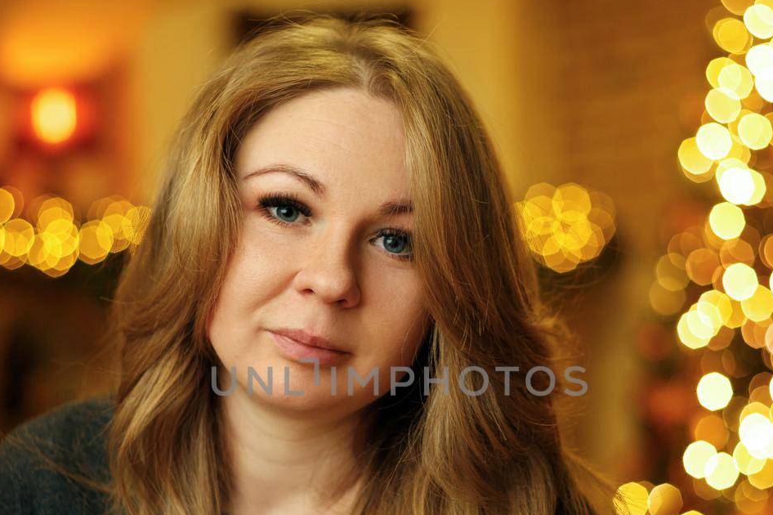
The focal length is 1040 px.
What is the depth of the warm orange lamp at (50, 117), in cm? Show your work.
Edge pixels: (53, 87), (53, 147)
Physical size ≈ 23.8 cm
Size in the image = 147 - 87 = 60 px
Distance = focal length * physical size / size in the image = 1040 * 23.8 / 60 = 412.5 cm
